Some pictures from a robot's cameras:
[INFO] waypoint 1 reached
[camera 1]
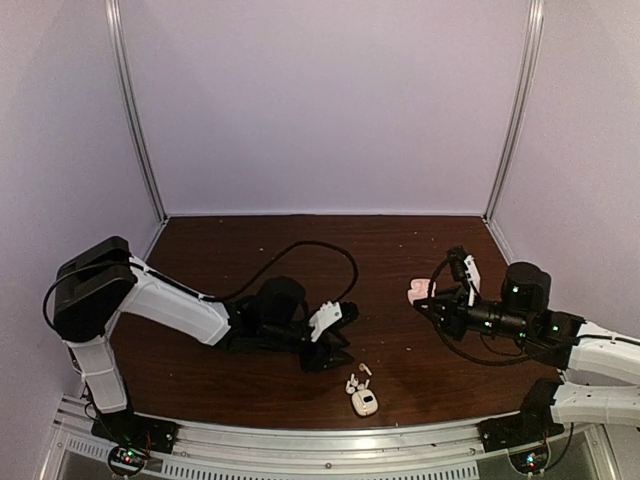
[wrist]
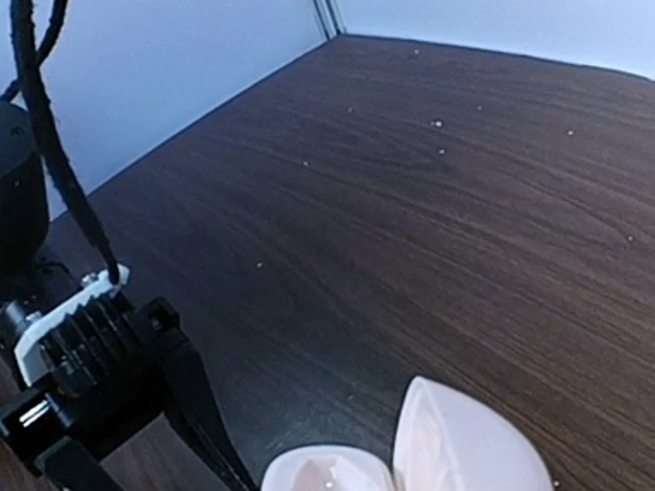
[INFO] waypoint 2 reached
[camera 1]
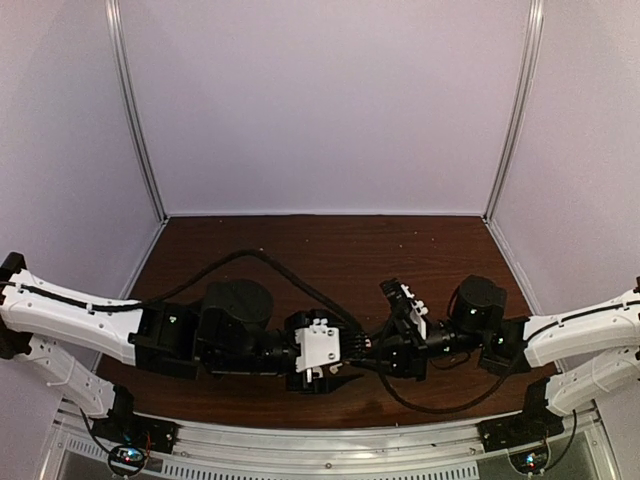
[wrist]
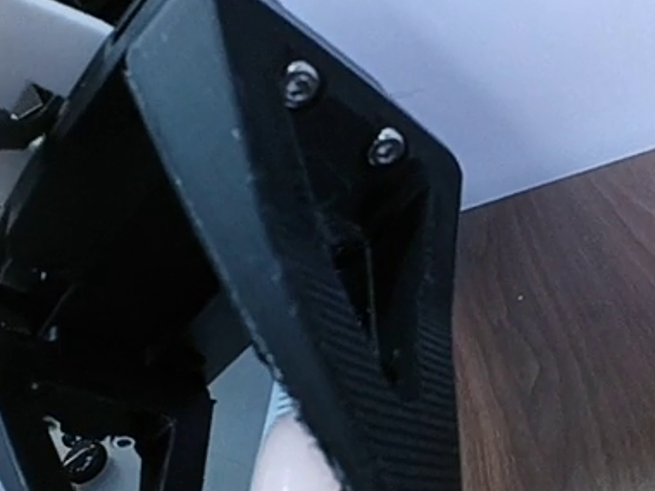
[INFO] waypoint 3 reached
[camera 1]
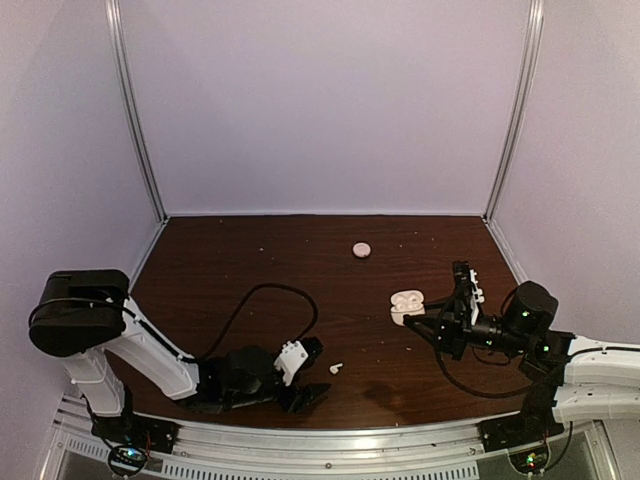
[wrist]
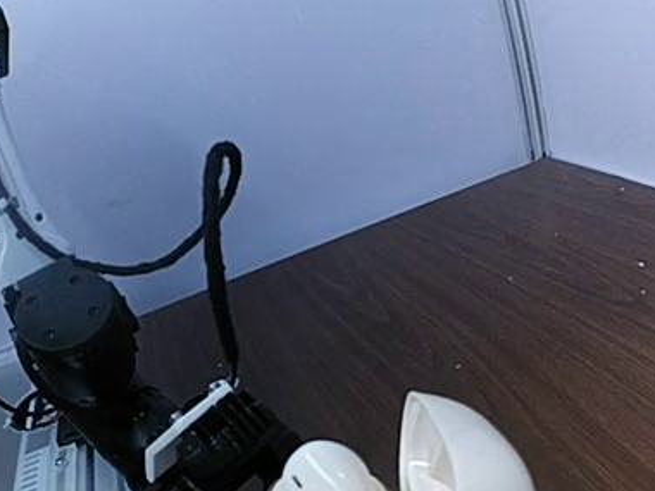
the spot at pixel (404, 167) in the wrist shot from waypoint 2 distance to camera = 10 centimetres.
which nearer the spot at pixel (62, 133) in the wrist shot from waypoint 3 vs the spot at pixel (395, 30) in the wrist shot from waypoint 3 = The spot at pixel (62, 133) in the wrist shot from waypoint 3.
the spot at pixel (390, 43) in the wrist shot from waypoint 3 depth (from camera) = 83 centimetres.
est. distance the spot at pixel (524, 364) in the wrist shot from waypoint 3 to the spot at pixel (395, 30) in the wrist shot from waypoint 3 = 56 centimetres.
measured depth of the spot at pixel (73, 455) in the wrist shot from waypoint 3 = 49 centimetres.
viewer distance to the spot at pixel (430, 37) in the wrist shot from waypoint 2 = 64 centimetres.
